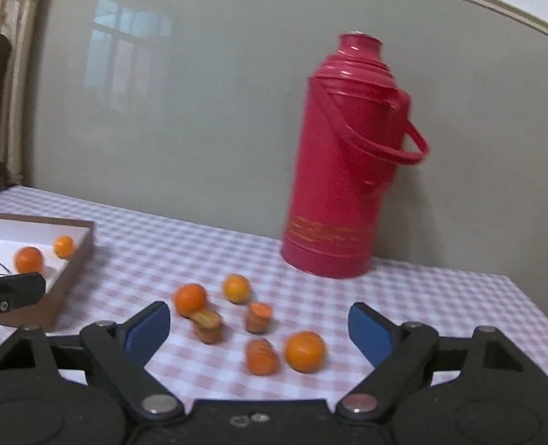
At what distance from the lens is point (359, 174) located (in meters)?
0.46

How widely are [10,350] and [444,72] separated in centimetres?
68.9

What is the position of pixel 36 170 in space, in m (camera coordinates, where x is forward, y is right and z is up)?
(0.735, -0.626, 0.140)

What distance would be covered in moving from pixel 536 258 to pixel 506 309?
0.801 ft

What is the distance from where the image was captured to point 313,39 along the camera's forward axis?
0.56 m

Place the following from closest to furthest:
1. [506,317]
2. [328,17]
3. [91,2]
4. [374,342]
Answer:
1. [374,342]
2. [506,317]
3. [328,17]
4. [91,2]

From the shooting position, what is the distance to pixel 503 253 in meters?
0.60

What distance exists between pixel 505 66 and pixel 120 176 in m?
0.85

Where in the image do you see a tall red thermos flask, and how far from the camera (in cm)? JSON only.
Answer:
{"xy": [338, 163], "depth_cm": 46.6}

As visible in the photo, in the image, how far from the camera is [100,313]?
0.32 m

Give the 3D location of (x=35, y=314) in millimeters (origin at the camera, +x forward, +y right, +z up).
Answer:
(260, -229, -88)

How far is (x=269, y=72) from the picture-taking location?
1.943 feet

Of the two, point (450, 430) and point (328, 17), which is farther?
point (328, 17)

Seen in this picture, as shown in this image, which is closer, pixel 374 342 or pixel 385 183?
pixel 374 342

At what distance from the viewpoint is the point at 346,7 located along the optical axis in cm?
53.6

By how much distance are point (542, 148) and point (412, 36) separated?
0.35 metres

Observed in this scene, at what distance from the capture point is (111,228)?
555 millimetres

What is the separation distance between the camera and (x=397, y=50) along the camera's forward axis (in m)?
0.54
